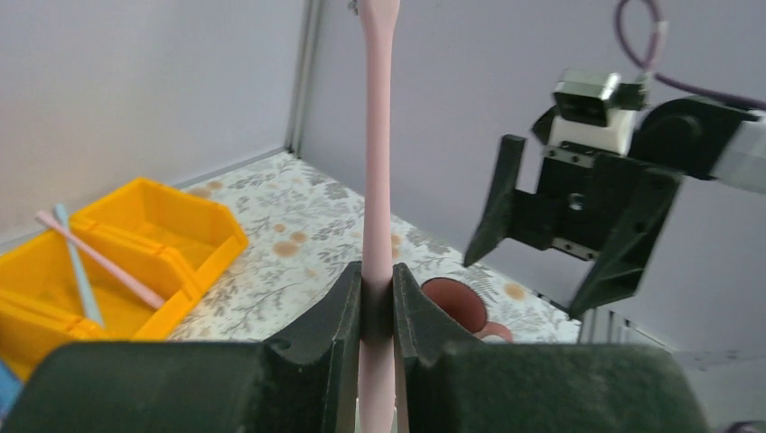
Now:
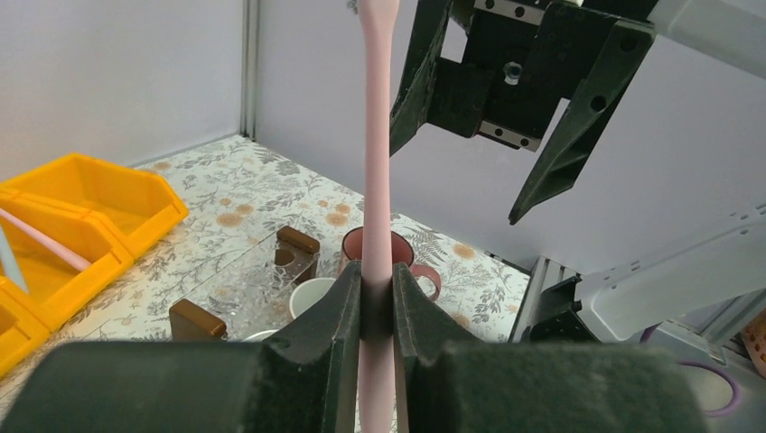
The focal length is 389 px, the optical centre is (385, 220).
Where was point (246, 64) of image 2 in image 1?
[298, 82]
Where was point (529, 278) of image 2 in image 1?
[580, 324]
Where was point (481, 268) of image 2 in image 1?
[533, 311]
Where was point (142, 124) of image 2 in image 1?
[198, 142]
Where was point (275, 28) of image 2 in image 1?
[332, 49]
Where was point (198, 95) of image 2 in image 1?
[251, 112]
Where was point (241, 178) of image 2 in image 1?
[292, 201]
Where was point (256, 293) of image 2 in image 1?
hidden
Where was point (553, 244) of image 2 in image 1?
hidden
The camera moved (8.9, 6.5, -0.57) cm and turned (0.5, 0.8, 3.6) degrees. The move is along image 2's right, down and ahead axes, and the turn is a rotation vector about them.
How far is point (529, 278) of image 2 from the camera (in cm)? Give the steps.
Match in image 1: (580, 324)
Lens distortion: small
Corrected for the turn = (580, 324) rotated by (-0.5, -0.8, -3.6) degrees = (580, 315)
Parallax in x = 580 - 529 = 51 px
Pixels from centre = 580 - 385 = 195 px
Depth = (focal length × move right - pixels from centre × move ahead) / parallax = (389 × 8.9 - 195 × (-0.57)) / 51 = (3462.1 - (-111.15)) / 51 = 3573.25 / 51 = 70.1 cm
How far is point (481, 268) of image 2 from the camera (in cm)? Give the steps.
Match in image 1: (533, 311)
Lens distortion: small
Corrected for the turn = (533, 311) rotated by (-0.5, -0.8, -3.6) degrees = (533, 305)
Parallax in x = 533 - 481 = 52 px
Pixels from centre = 533 - 385 = 148 px
Depth = (focal length × move right - pixels from centre × move ahead) / parallax = (389 × 8.9 - 148 × (-0.57)) / 52 = (3462.1 - (-84.36)) / 52 = 3546.46 / 52 = 68.2 cm
